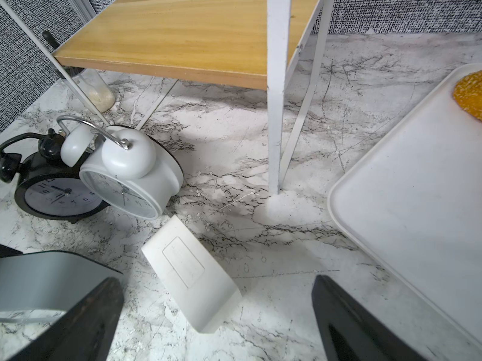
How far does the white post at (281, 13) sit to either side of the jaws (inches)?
About 1.3 inches to the right, I think.
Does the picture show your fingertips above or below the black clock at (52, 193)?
The fingertips appear below the black clock at (52, 193) in the picture.
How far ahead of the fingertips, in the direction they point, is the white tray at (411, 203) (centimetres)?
Approximately 12.4 centimetres.
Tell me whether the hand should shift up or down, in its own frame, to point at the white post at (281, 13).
To aim directly at the white post at (281, 13), the end effector must shift, in its own frame, up.
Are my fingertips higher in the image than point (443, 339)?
Yes.
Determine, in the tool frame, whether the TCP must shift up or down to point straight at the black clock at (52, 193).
Move the gripper down.
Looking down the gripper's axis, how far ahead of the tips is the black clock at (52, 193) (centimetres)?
17.3 centimetres from the fingertips.
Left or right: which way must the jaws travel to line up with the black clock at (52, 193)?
Left.
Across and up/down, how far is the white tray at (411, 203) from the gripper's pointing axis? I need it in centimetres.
Go 21.2 centimetres to the right and 3.7 centimetres down.
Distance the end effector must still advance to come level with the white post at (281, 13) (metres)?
0.067 metres ahead.
